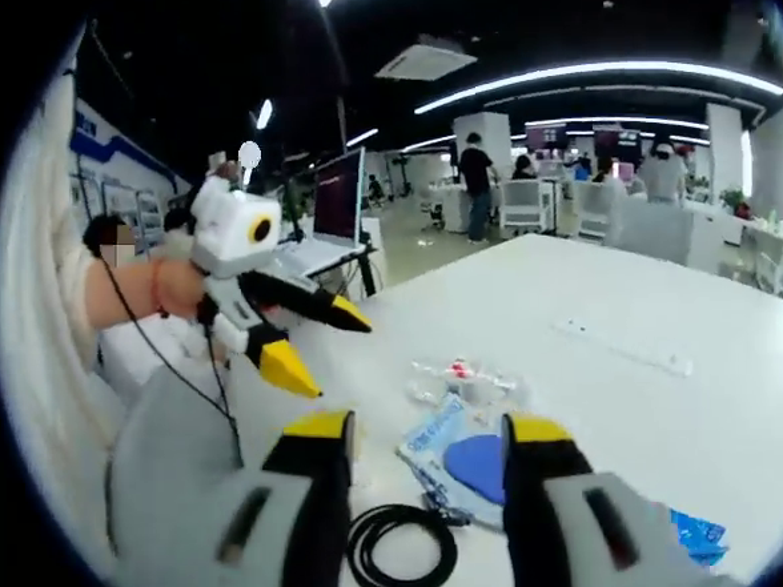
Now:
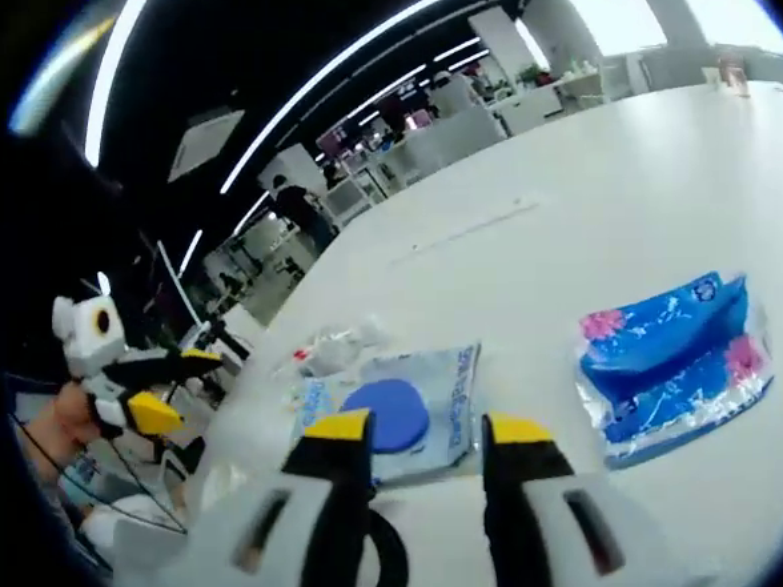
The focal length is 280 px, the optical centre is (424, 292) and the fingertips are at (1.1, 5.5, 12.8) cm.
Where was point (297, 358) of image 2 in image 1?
[454, 372]
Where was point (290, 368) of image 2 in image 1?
[440, 373]
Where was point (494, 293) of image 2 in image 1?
[622, 432]
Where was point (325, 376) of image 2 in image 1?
[466, 401]
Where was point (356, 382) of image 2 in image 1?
[488, 427]
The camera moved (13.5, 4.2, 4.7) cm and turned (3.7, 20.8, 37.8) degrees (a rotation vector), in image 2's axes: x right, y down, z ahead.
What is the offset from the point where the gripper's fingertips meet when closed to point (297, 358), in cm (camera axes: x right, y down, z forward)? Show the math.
Same point in image 1: (454, 372)
Lens distortion: too large to triangulate
Depth ≈ 30.6 cm
Right of the camera ≈ -15.3 cm
Down from the camera ≈ 8.0 cm
Offset = (right, down, depth) − fingertips = (-15.3, 8.0, 30.6) − (1.1, 5.5, 12.8) = (-16.4, 2.5, 17.8) cm
Between the fingers? no
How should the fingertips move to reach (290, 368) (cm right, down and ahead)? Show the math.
Same point in image 1: (440, 373)
Lens distortion: too large to triangulate
Depth ≈ 30.4 cm
Right of the camera ≈ -16.3 cm
Down from the camera ≈ 9.2 cm
Offset = (right, down, depth) − fingertips = (-16.3, 9.2, 30.4) − (1.1, 5.5, 12.8) = (-17.4, 3.7, 17.6) cm
Between the fingers? no
